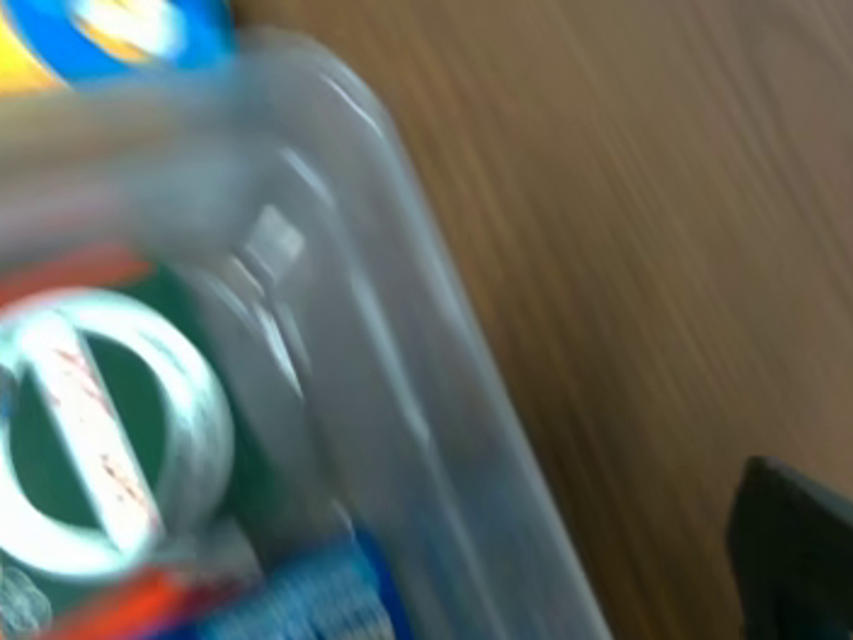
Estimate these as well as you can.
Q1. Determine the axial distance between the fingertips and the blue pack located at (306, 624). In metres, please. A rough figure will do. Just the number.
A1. 0.06

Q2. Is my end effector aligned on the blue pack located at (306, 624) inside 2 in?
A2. Nope

